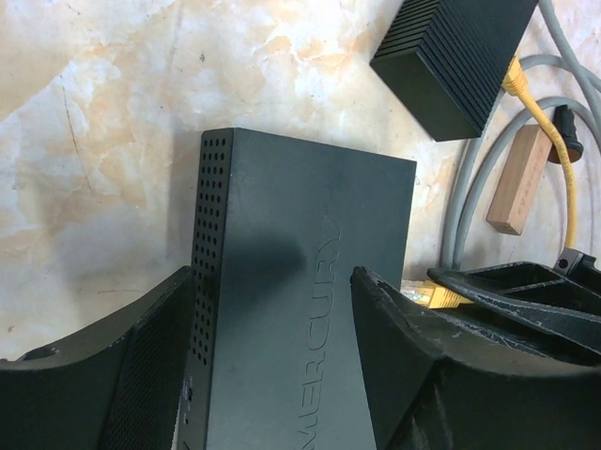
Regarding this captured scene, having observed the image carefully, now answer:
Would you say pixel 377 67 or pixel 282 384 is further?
pixel 377 67

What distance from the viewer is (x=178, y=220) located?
153 mm

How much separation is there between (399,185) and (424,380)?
12.0 cm

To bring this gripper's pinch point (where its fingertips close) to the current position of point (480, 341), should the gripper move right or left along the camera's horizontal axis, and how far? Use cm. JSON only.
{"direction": "right", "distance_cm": 4.6}

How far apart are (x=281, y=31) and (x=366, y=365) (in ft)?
0.443

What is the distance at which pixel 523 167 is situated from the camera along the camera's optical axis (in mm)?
282

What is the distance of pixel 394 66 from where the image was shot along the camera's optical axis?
196 millimetres

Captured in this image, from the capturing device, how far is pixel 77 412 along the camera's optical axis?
5.6 centimetres

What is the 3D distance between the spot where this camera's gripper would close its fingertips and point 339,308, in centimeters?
4.1

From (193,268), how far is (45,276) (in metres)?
0.050

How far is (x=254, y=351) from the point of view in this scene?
0.150 metres

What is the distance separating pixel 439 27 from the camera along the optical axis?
189 mm

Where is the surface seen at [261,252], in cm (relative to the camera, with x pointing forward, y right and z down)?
(14.6, -1.4, 1.0)

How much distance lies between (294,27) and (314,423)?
170 millimetres

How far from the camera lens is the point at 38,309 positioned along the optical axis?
12.7 cm

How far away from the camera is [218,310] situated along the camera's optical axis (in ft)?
0.454

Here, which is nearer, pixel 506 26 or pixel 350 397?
pixel 350 397

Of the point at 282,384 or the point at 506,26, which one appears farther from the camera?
the point at 506,26

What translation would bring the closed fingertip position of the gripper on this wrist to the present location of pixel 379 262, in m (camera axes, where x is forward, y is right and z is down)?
(0.039, 0.046, -0.002)

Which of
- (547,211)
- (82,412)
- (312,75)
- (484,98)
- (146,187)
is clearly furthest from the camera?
(547,211)

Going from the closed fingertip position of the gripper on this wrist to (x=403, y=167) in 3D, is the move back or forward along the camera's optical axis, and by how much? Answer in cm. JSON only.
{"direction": "forward", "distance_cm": 4.0}

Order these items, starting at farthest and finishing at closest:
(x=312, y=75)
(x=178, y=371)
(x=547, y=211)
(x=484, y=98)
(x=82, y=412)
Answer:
(x=547, y=211)
(x=484, y=98)
(x=312, y=75)
(x=178, y=371)
(x=82, y=412)

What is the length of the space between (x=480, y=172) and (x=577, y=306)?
0.095 meters

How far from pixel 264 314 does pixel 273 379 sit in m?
0.028

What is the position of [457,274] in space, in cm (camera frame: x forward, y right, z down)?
(24.5, 9.2, 2.9)

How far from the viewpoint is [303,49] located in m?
0.178

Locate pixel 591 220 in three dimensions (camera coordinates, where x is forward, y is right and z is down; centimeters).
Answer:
(40.1, 27.6, -0.4)
